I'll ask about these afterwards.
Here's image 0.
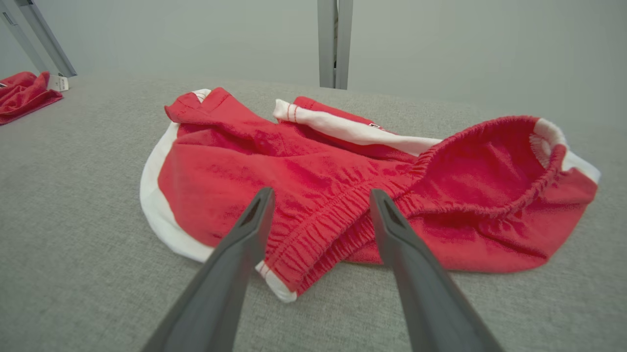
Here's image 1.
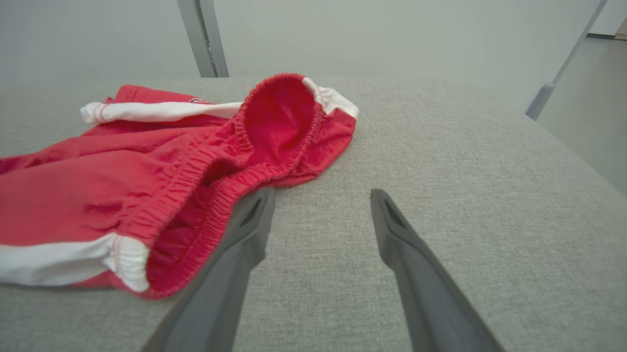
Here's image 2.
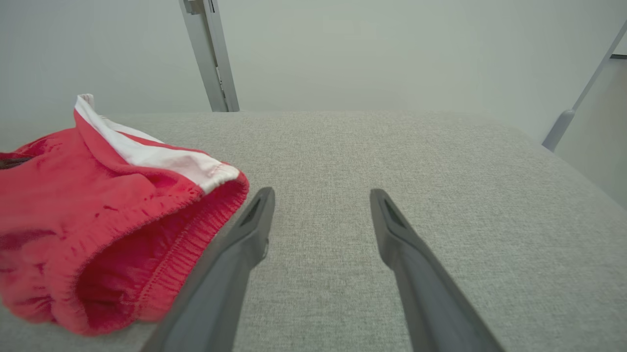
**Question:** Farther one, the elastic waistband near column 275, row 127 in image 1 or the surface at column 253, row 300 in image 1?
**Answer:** When the elastic waistband near column 275, row 127 in image 1 and the surface at column 253, row 300 in image 1 are compared by camera distance, the farther is the elastic waistband near column 275, row 127 in image 1.

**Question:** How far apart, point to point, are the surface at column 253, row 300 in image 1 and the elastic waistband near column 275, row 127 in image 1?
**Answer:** The surface at column 253, row 300 in image 1 and the elastic waistband near column 275, row 127 in image 1 sit about 12.1 centimetres from each other.

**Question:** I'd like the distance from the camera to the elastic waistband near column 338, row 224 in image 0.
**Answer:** The estimated depth of the elastic waistband near column 338, row 224 in image 0 from the camera is 12.7 centimetres.

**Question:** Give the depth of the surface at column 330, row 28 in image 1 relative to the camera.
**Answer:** In camera coordinates, the surface at column 330, row 28 in image 1 has a depth of 57.5 centimetres.

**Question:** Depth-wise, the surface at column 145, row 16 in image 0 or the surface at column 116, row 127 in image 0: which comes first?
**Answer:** In the depth comparison of the surface at column 145, row 16 in image 0 and the surface at column 116, row 127 in image 0, the closer one is the surface at column 116, row 127 in image 0.

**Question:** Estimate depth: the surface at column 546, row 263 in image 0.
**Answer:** As far as I can tell, the surface at column 546, row 263 in image 0 is 13.7 centimetres from the camera.

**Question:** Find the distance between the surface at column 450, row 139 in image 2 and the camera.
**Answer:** The surface at column 450, row 139 in image 2 has a depth from the camera of 28.4 centimetres.

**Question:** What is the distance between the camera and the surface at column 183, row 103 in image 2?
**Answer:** The range from the camera to the surface at column 183, row 103 in image 2 is 63.5 centimetres.

